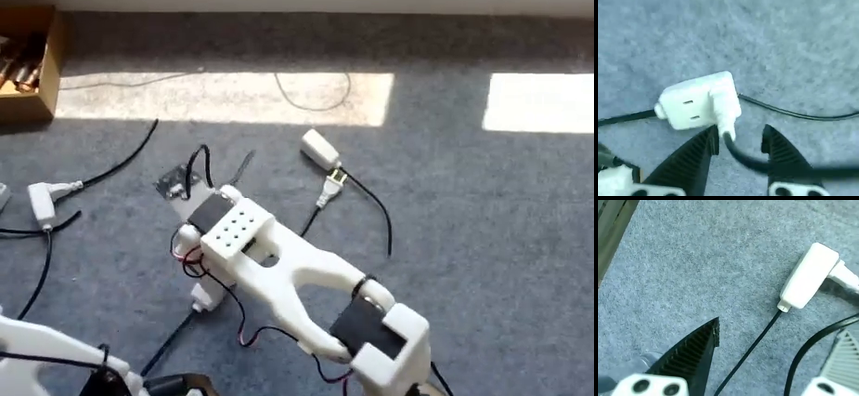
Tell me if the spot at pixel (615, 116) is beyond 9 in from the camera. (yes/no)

No

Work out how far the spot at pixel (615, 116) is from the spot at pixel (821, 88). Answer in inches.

6.3 in

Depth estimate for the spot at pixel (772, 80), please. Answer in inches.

5.2 in

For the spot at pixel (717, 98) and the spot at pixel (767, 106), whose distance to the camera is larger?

The spot at pixel (767, 106)

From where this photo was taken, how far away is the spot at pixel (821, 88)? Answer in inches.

5.3 in

